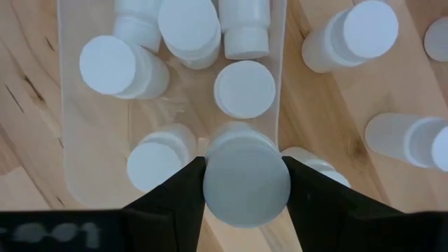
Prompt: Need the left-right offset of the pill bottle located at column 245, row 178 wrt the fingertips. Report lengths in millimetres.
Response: left: 2 millimetres

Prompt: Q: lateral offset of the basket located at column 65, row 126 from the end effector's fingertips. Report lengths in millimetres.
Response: left: 164 millimetres

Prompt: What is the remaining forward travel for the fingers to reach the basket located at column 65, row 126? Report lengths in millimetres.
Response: approximately 106 millimetres

